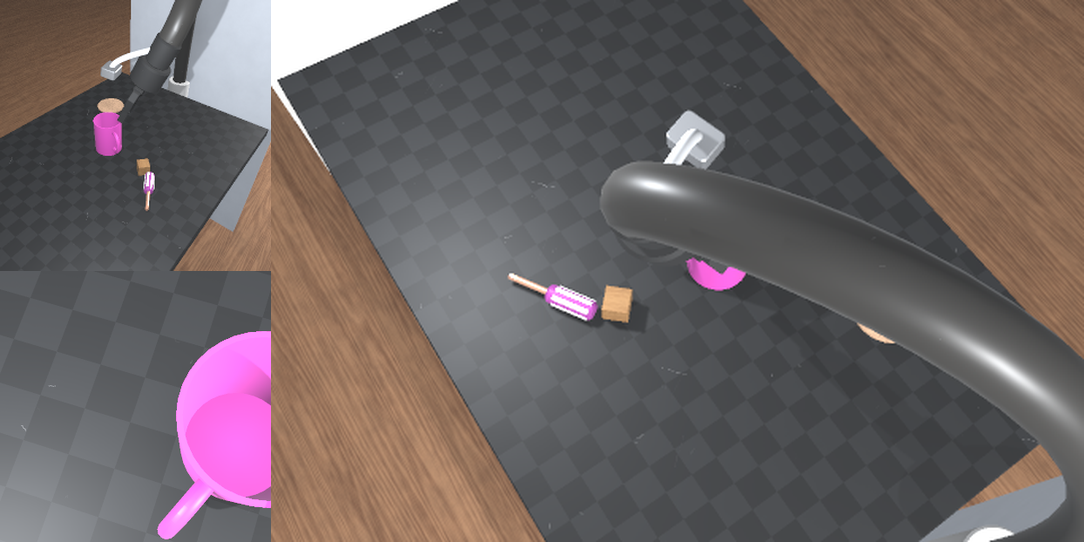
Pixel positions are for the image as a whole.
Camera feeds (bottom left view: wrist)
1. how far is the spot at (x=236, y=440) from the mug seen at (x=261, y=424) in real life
22 mm
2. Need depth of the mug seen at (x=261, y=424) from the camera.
266 mm
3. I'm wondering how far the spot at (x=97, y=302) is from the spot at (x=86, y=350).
41 mm
